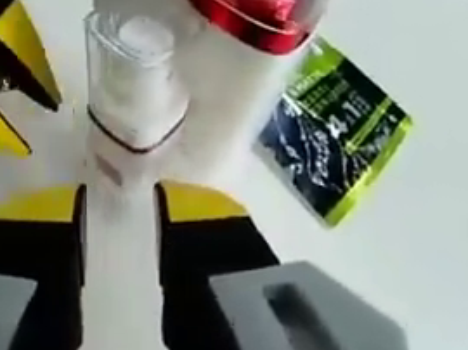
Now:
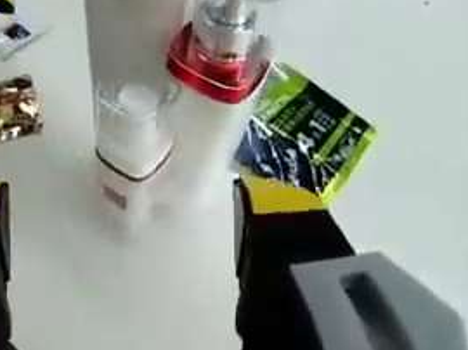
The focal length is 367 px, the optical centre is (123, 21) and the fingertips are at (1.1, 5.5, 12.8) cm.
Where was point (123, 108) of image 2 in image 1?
[124, 46]
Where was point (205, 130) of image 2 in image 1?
[234, 88]
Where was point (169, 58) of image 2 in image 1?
out of view
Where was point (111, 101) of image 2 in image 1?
[110, 37]
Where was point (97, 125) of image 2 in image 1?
[92, 74]
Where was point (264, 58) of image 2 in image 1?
[319, 2]
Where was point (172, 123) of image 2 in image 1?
[189, 77]
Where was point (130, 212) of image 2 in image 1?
[126, 189]
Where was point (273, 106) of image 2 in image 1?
[304, 81]
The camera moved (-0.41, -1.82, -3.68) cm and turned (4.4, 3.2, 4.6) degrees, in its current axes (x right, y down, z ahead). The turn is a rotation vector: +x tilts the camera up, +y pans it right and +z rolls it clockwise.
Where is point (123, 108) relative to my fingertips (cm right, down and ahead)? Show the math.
In image 1: (124, 46)
Lens distortion: small
Without the rotation = (124, 46) rotated by (-4.4, -3.2, -4.6) degrees = (107, 75)
Shift in y = 75 - 108 = -33 px
Pixels from centre = 75 - 21 = 54 px
Depth = (focal length * move down - pixels from centre * move ahead) / shift = (367 * (-1.82) - 54 * (-3.68)) / (-33) = (-667.94 - (-198.72)) / (-33) = -469.22 / (-33) = 14.2 cm
Right of the camera = (x - centre x) * depth / focal length = (123 - 123) * 14.2 / 367 = 0.0 cm
Down from the camera = (y - centre y) * depth / focal length = (108 - 21) * 14.2 / 367 = 3.4 cm
Offset = (right, down, depth) - fingertips = (0.0, 3.4, 14.2) - (1.1, 5.5, 12.8) = (-1.1, -2.1, 1.4) cm
Would closing now pinch that exact spot? no
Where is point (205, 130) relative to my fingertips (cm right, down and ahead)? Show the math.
In image 1: (234, 88)
Lens distortion: too large to triangulate
Estimated depth: about 14.7 cm
Right of the camera: about 3.4 cm
Down from the camera: about 4.6 cm
Offset = (right, down, depth) - fingertips = (3.4, 4.6, 14.7) - (1.1, 5.5, 12.8) = (2.3, -0.9, 1.9) cm
Would closing now pinch that exact spot? no
